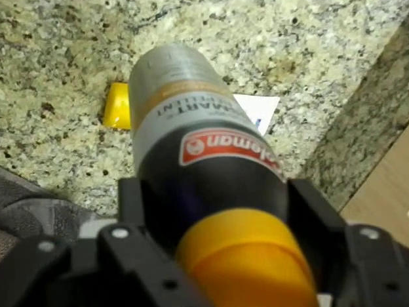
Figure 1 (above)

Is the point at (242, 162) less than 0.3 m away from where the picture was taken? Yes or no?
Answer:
Yes.
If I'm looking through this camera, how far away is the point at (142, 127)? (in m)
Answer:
0.191 m.
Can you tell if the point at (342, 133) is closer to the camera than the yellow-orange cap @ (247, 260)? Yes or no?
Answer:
No.
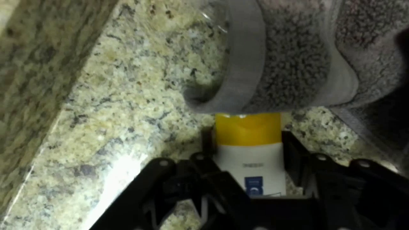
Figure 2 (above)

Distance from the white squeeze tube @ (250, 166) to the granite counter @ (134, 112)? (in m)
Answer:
0.085 m.
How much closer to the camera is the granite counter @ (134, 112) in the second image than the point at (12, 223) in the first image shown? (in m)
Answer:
0.302 m.
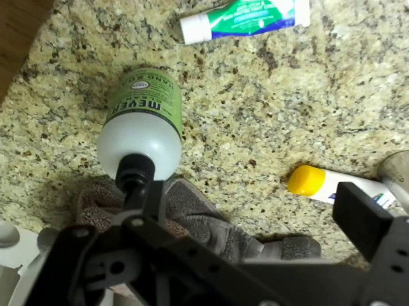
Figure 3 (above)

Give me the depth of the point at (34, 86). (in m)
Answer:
0.328 m.
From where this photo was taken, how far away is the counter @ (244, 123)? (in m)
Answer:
0.366 m.
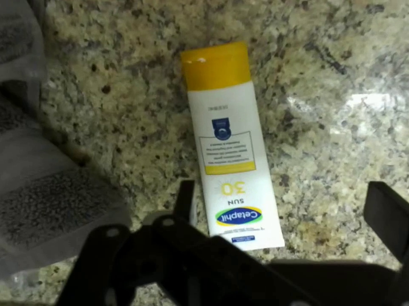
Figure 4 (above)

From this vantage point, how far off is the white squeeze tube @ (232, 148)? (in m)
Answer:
0.206 m.
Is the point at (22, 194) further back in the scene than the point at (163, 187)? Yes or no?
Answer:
No.
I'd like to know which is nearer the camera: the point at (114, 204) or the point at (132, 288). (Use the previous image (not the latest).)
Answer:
The point at (132, 288).
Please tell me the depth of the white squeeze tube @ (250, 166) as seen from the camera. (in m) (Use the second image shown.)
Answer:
0.139 m.
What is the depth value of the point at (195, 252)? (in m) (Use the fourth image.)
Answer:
0.091 m.
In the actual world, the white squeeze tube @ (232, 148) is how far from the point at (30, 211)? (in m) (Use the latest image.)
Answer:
0.134 m.
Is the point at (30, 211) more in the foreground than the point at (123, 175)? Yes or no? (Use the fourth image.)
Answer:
Yes.
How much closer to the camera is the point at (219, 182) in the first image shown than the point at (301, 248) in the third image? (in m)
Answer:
0.316 m.
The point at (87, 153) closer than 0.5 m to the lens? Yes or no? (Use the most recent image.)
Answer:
Yes.
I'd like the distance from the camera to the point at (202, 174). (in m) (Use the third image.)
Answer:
0.410 m.
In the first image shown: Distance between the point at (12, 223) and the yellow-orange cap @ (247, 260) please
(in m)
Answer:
0.401 m.
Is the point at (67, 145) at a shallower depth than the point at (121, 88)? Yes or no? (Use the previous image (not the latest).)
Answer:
No.
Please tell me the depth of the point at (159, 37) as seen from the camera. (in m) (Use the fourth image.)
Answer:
0.218 m.
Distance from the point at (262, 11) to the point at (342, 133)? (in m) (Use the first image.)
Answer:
0.147 m.
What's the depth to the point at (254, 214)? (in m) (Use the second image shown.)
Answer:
0.075 m.
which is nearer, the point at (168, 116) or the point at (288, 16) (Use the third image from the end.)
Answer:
The point at (288, 16).
